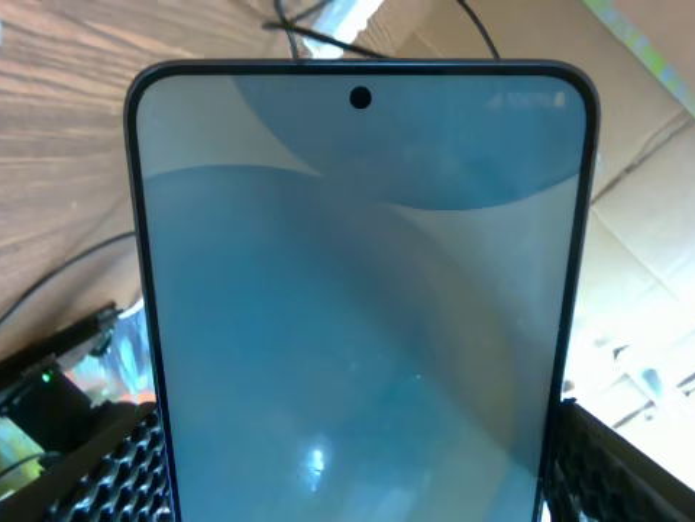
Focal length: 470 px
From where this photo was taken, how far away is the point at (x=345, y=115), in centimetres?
I'd say 7.4 centimeters.
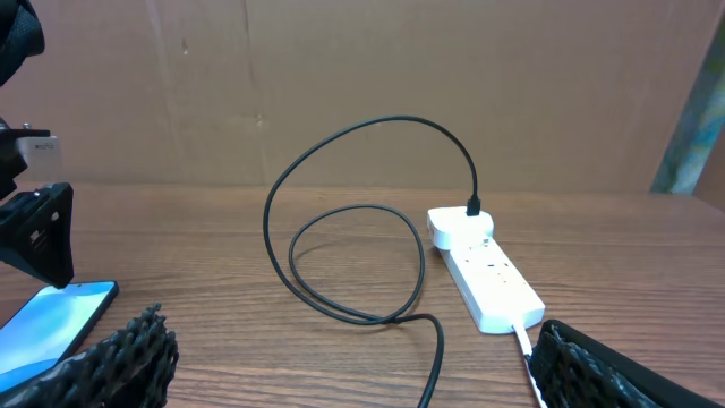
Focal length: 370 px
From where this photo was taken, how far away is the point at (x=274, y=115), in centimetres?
I'd say 58.6 centimeters.
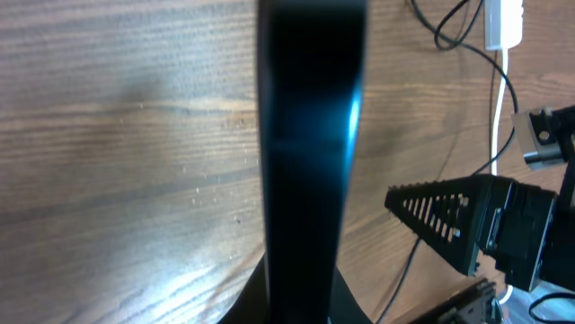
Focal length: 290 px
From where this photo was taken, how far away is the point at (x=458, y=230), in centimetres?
I'd say 20.2 centimeters.
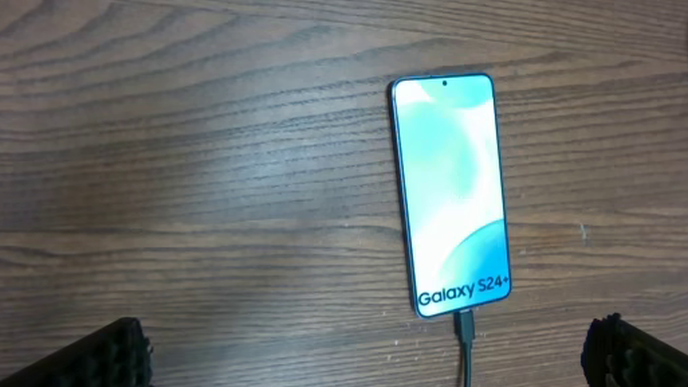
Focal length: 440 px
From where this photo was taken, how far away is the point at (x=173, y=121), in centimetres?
I'd say 24.5 centimeters.
